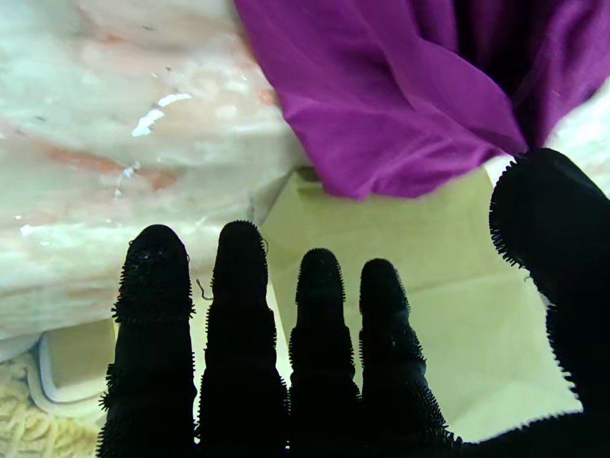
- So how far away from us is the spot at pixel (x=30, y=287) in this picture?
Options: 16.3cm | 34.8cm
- 34.8cm
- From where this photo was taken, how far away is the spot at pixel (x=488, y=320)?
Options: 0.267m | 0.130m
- 0.267m
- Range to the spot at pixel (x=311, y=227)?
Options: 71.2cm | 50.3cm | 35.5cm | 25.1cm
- 25.1cm
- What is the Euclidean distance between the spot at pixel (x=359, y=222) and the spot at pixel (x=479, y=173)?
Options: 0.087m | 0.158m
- 0.158m
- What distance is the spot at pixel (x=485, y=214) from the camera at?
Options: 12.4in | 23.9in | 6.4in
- 12.4in
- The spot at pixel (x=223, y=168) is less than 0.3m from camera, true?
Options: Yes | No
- Yes
